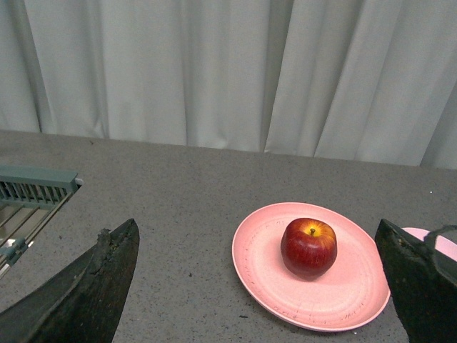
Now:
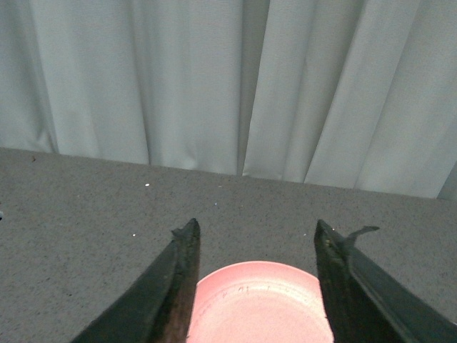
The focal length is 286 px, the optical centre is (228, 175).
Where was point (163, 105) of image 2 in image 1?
[201, 95]
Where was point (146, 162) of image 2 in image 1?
[184, 144]
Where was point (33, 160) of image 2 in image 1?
[92, 143]
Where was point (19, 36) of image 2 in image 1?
[89, 43]
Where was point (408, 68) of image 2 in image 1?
[393, 61]
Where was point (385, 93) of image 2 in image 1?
[377, 81]
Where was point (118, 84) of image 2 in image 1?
[167, 79]
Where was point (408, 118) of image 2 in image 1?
[395, 100]
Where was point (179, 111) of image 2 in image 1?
[214, 100]
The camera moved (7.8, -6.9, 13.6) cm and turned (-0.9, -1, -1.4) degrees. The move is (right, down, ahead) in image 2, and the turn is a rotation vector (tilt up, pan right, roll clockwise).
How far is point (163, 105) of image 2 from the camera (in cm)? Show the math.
Same point in image 1: (201, 95)
Lens distortion: small
Corrected for the turn = (201, 95) rotated by (0.9, 1, 1.4) degrees = (208, 90)
Disparity in x = 208 − 163 = 45 px
Pixels from centre = 208 − 228 = -20 px
Depth = (focal length × move right − pixels from centre × move ahead) ÷ disparity = (286 × 7.8 − (-20) × 13.6) ÷ 45 = (2230.8 − (-272)) ÷ 45 = 2502.8 ÷ 45 = 55.6 cm
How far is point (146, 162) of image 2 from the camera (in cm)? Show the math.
Same point in image 1: (184, 144)
Lens distortion: small
Corrected for the turn = (184, 144) rotated by (0.9, 1, 1.4) degrees = (190, 139)
Disparity in x = 190 − 146 = 44 px
Pixels from centre = 190 − 228 = -38 px
Depth = (focal length × move right − pixels from centre × move ahead) ÷ disparity = (286 × 7.8 − (-38) × 13.6) ÷ 44 = (2230.8 − (-516.8)) ÷ 44 = 2747.6 ÷ 44 = 62.4 cm
